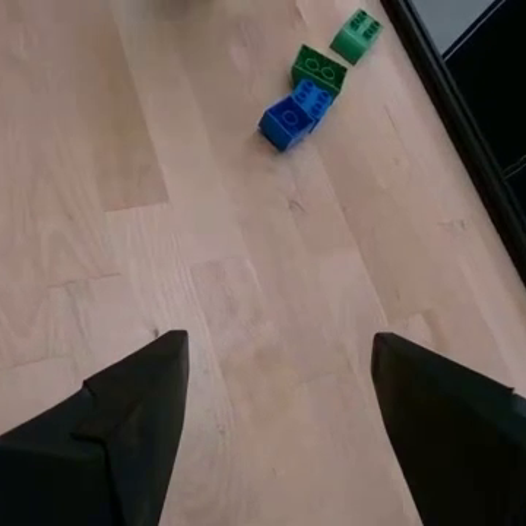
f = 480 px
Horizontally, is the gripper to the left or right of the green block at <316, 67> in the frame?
Left
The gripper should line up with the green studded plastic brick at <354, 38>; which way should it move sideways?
Right
